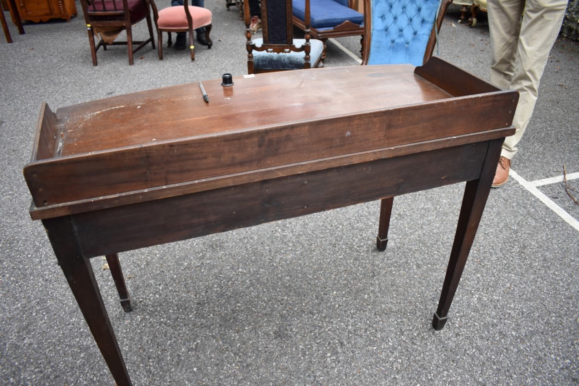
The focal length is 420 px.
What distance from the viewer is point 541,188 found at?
2910 mm

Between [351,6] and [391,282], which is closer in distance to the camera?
[391,282]

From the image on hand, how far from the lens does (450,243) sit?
7.97 ft

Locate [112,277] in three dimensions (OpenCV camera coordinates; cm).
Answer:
(-88, 42, 211)

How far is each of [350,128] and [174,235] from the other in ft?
1.97

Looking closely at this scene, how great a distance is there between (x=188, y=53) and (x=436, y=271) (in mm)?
4351

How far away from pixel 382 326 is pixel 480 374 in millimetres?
428

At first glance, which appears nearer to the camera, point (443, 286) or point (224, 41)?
point (443, 286)

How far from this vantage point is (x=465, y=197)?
1.59m

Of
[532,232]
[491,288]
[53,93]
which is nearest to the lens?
[491,288]

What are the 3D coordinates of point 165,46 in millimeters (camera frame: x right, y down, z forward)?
(-1658, -1959, 5633)

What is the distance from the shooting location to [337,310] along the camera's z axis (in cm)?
201

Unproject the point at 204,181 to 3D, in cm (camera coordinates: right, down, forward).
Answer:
(-23, -3, 115)

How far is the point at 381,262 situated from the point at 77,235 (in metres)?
1.60

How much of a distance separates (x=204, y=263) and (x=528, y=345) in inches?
62.7

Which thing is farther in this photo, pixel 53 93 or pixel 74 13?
pixel 74 13

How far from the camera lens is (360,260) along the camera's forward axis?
7.55 ft

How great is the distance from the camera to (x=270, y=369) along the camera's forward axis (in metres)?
1.75

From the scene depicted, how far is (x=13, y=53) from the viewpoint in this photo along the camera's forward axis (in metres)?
5.32

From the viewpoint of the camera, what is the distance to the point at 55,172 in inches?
39.9

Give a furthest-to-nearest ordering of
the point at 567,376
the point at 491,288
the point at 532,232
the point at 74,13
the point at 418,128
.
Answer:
the point at 74,13 > the point at 532,232 > the point at 491,288 > the point at 567,376 > the point at 418,128

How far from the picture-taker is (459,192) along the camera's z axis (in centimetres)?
288

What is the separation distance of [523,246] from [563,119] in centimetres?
204
